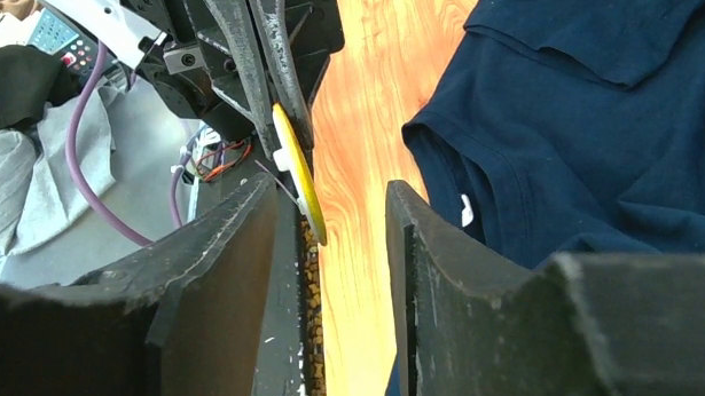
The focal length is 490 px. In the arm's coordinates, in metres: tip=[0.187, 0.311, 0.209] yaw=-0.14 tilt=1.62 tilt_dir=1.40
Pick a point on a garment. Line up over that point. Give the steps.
Garment: at (626, 125)
Spot straight below the gripper: (329, 184)
Error right in the picture ≈ 0.108 m
Error up in the picture ≈ 0.124 m
Picture right, in the arm's axes = (cos(yaw), sin(yaw)) = (cos(-0.14), sin(-0.14)) = (0.990, -0.140)
Picture up, in the arm's axes = (-sin(yaw), cos(yaw)) = (0.140, 0.990)
Move = error right × picture right + error up × picture up = 0.108 × (0.990, -0.140) + 0.124 × (0.140, 0.990) = (0.124, 0.108) m
Target = tip + move = (0.187, 0.311) + (0.124, 0.108) = (0.311, 0.419) m
Length of the move = √(0.124² + 0.108²) = 0.164 m
Lined up before the move (within 0.02 m)? 0.164 ≥ 0.02, so no
